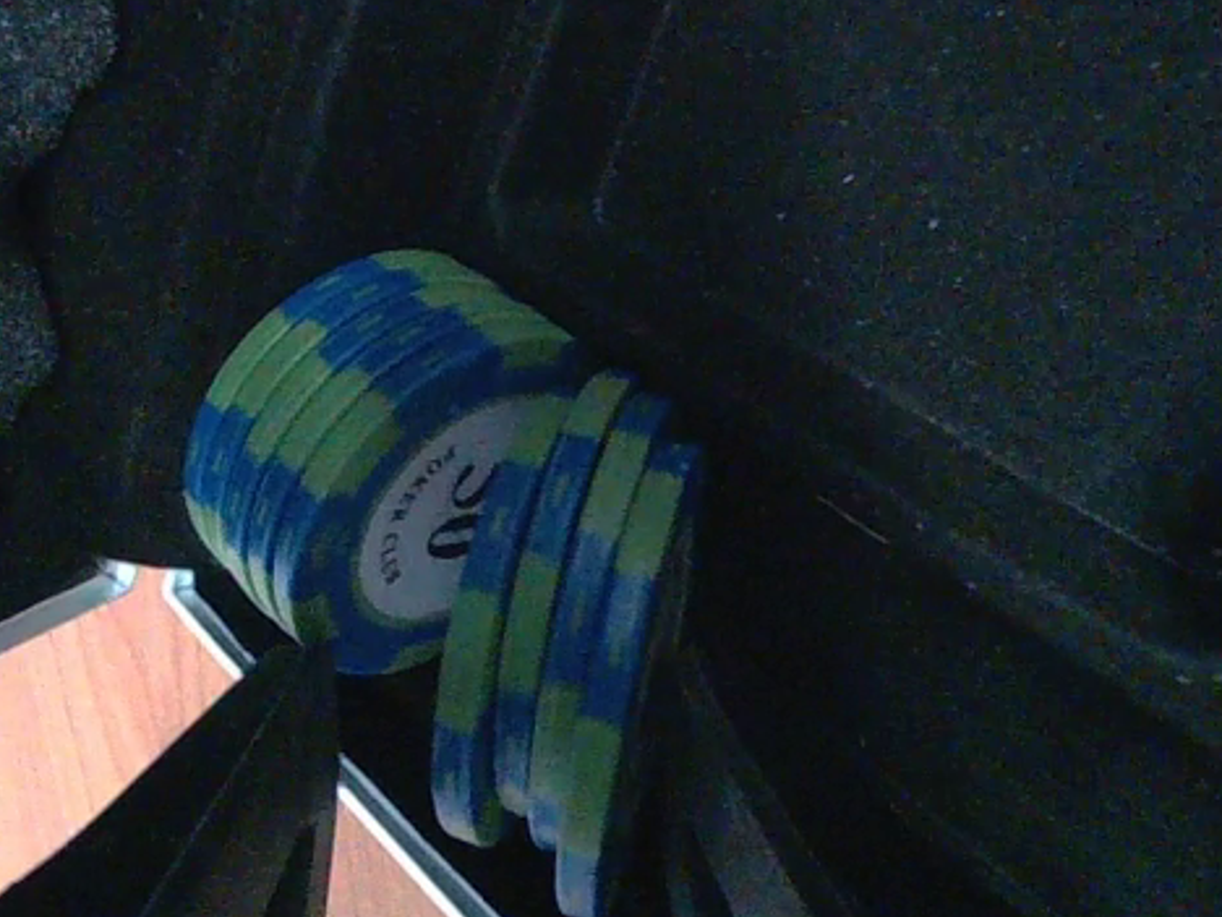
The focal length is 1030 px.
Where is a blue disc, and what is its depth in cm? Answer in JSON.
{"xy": [627, 445], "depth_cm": 8.7}
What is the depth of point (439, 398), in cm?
9.0
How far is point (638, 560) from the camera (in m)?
0.083
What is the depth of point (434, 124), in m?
0.103
